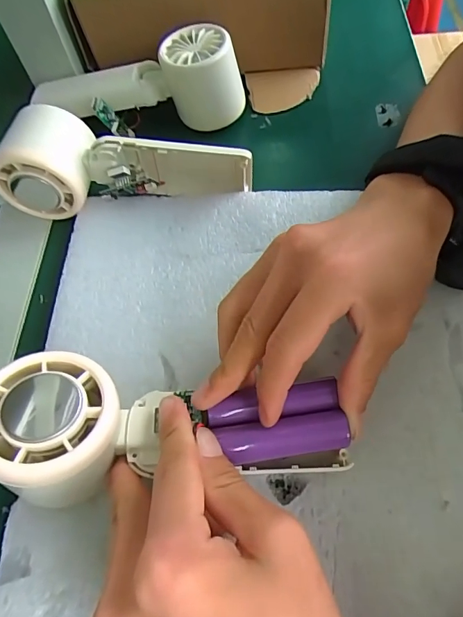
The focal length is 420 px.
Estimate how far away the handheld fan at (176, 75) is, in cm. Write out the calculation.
Edge pixels: (31, 102), (229, 36)
Real size ≈ 16.7 cm
Size in pixels = √((229 - 31)² + (102 - 36)²) = 209 px
Depth = focal length × real size / size in pixels = 420 × 16.7 / 209 = 33.6 cm
